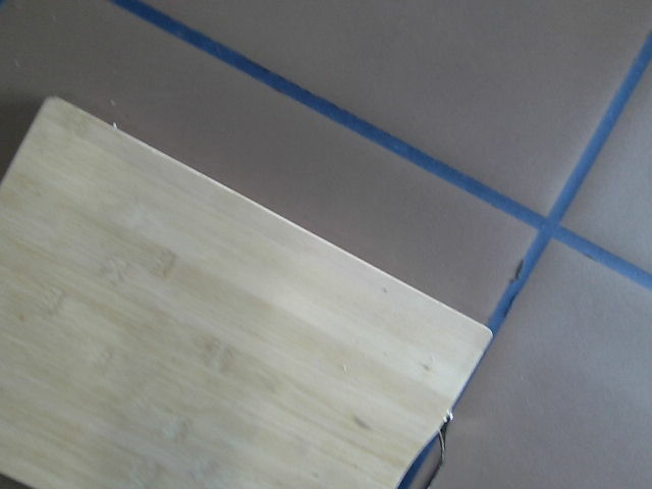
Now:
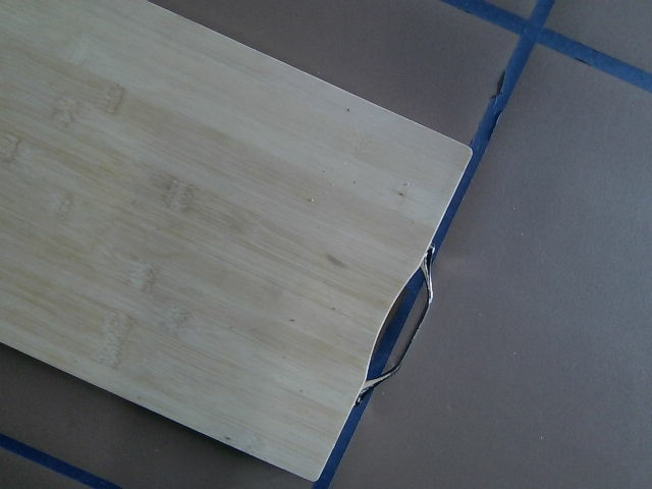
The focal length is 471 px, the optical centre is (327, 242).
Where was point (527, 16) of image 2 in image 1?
[545, 215]
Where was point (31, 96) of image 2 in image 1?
[79, 252]
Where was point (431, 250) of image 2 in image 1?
[449, 416]
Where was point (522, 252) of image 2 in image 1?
[525, 418]
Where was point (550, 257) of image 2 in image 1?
[549, 424]
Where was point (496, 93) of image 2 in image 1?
[514, 277]
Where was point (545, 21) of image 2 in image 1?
[561, 220]
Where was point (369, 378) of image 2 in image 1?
out of view
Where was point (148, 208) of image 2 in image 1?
[187, 365]
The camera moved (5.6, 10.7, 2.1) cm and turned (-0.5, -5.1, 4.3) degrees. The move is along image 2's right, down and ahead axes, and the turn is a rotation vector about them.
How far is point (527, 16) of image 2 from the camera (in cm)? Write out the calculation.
Match in image 1: (545, 215)
Lens distortion: small
Without the rotation = (545, 215) rotated by (0.5, 5.1, -4.3) degrees = (595, 191)
Parallax in y = 191 - 16 = 175 px
Pixels from centre = 191 - 242 = -51 px
Depth = (focal length * move down - pixels from centre * move ahead) / parallax = (471 * 10.7 - (-51) * 2.1) / 175 = (5039.7 - (-107.1)) / 175 = 5146.8 / 175 = 29.4 cm
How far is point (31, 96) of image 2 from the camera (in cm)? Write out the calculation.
Match in image 1: (79, 252)
Lens distortion: small
Without the rotation = (79, 252) rotated by (0.5, 5.1, -4.3) degrees = (132, 264)
Parallax in y = 264 - 96 = 168 px
Pixels from centre = 264 - 242 = 22 px
Depth = (focal length * move down - pixels from centre * move ahead) / parallax = (471 * 10.7 - 22 * 2.1) / 168 = (5039.7 - 46.2) / 168 = 4993.5 / 168 = 29.7 cm
